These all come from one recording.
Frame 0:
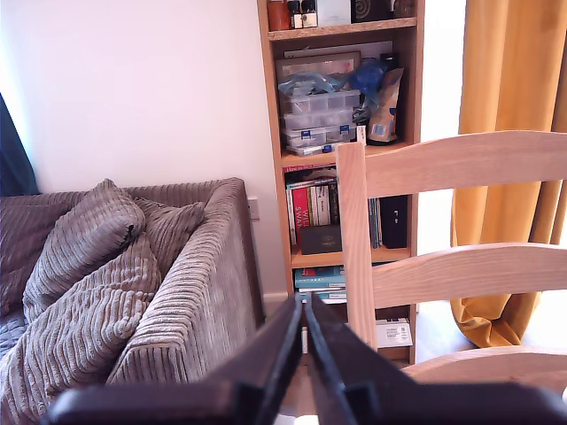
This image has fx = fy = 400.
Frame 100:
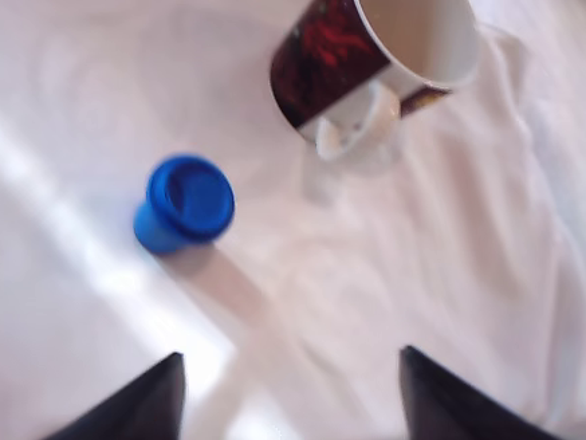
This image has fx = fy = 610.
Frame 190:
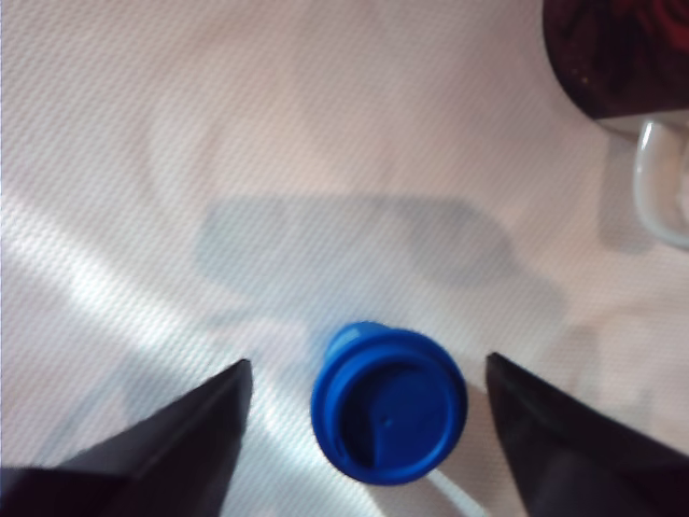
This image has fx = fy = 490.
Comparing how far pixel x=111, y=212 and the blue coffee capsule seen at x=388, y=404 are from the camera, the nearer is the blue coffee capsule seen at x=388, y=404.
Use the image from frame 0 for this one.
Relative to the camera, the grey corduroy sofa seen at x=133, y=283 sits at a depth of 88.8 cm.
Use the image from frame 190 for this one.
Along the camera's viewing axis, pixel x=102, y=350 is 14.0 cm out.
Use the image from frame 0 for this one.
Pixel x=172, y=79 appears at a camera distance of 129.7 cm.
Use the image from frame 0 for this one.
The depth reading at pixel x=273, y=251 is 152.6 cm.
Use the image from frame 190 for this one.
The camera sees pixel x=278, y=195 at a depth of 14.2 cm.
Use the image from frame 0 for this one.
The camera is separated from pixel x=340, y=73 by 110.9 cm.
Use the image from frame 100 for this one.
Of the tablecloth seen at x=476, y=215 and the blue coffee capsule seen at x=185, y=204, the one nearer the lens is the blue coffee capsule.
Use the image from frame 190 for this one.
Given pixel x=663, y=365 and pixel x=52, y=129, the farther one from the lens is pixel x=663, y=365.
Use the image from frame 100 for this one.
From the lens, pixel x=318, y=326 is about 30.6 cm away.
